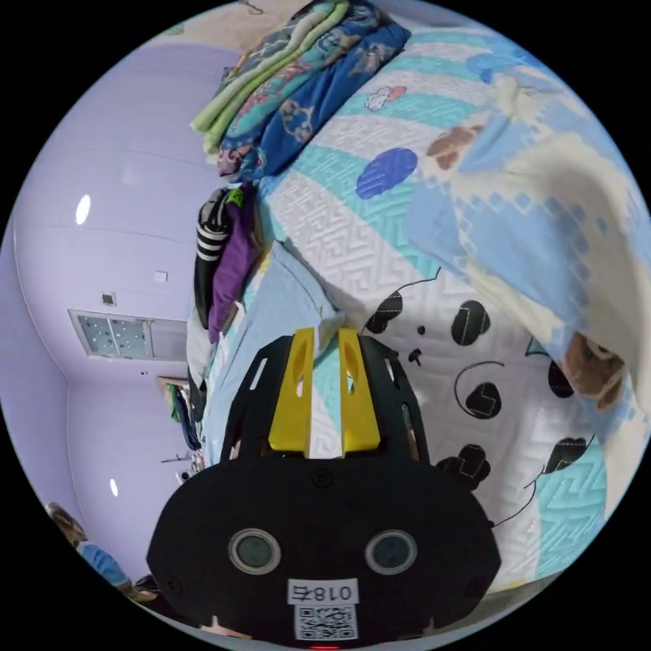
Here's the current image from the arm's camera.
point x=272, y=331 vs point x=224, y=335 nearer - point x=272, y=331
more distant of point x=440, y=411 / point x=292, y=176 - point x=292, y=176
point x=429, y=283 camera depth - 12 cm
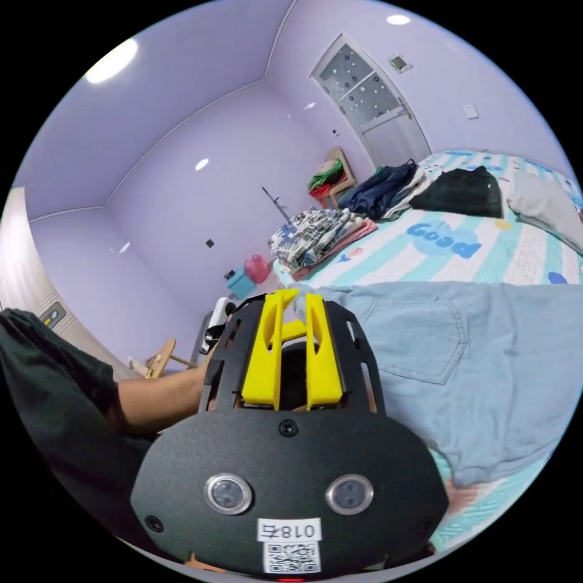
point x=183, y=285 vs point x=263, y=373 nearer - point x=263, y=373
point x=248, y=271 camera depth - 233 cm
